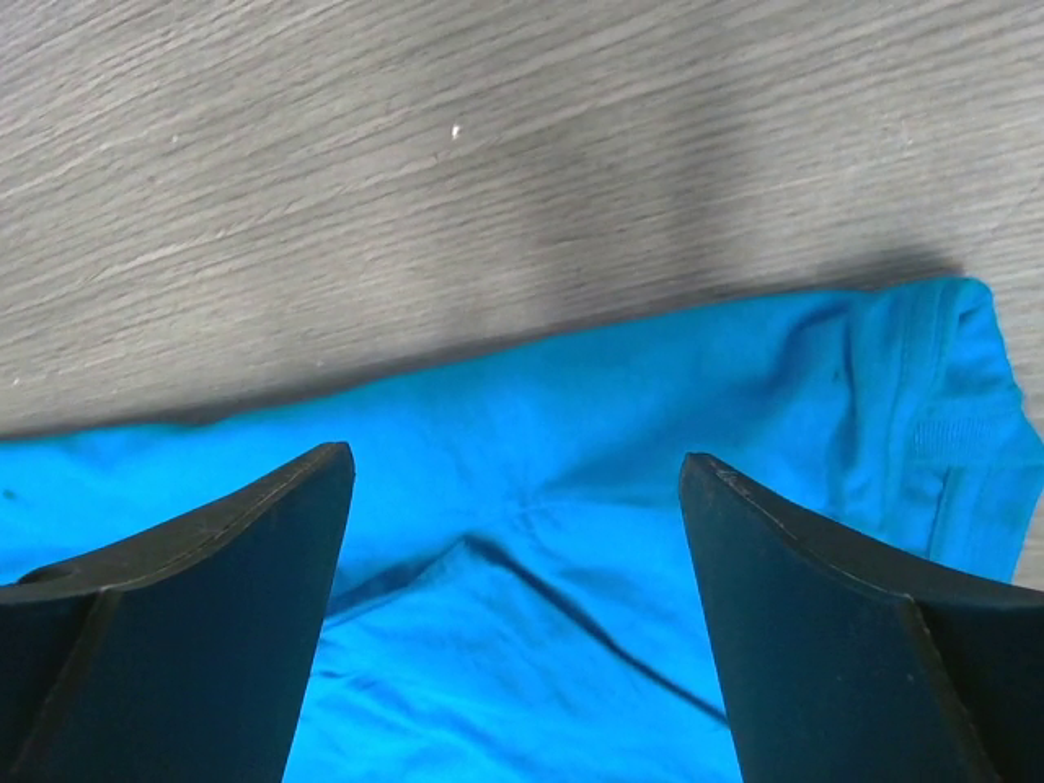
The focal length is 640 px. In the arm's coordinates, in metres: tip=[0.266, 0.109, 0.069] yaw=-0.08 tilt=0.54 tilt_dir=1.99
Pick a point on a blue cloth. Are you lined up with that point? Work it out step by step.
Blue cloth: pixel (516, 635)
Going straight down, the gripper lands at: (559, 391)
Error right in the image ≈ -0.012 m
Error up in the image ≈ -0.096 m
Image right, in the arm's axes = (cos(yaw), sin(yaw)) = (cos(-0.08), sin(-0.08)) = (0.997, -0.080)
Image up, in the arm's axes = (-sin(yaw), cos(yaw)) = (0.080, 0.997)
Move = error right × image right + error up × image up = -0.012 × (0.997, -0.080) + (-0.096) × (0.080, 0.997) = (-0.020, -0.095) m
Target = tip + move = (0.266, 0.109) + (-0.020, -0.095) = (0.246, 0.014) m
Length of the move = √((-0.020)² + (-0.095)²) = 0.097 m
Lined up (within 0.02 m)? 0.097 ≥ 0.02, so no
